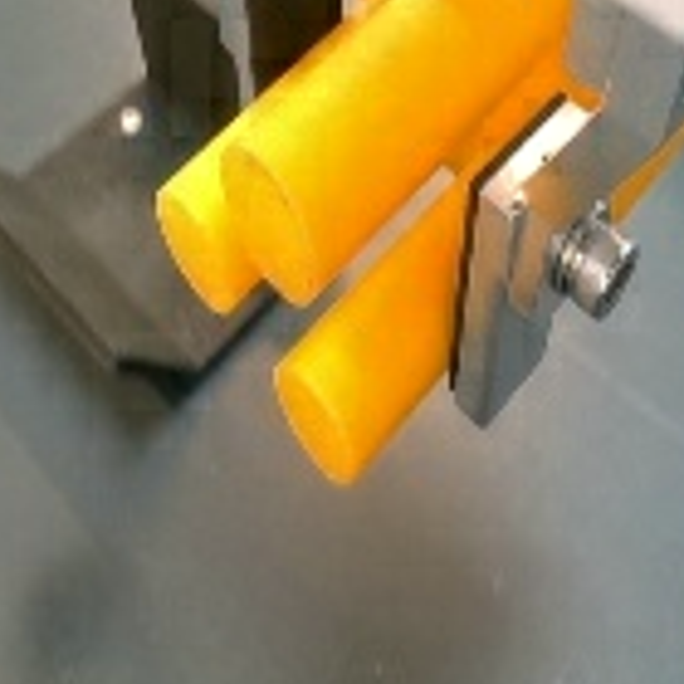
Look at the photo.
In camera coordinates, pixel (476, 276) has a depth of 116 mm.
Of the two, pixel (153, 363) and pixel (339, 232), the farther is pixel (153, 363).
distance from pixel (588, 188) to pixel (344, 183) is roughly 35 mm
Checking pixel (588, 188) against pixel (2, 412), the one with less depth is pixel (588, 188).
The distance from the camera to pixel (363, 192) is 118 mm.
From the viewpoint of this photo, pixel (344, 183) is 116 mm away.
From pixel (339, 232) to pixel (2, 412) it is 209 mm.
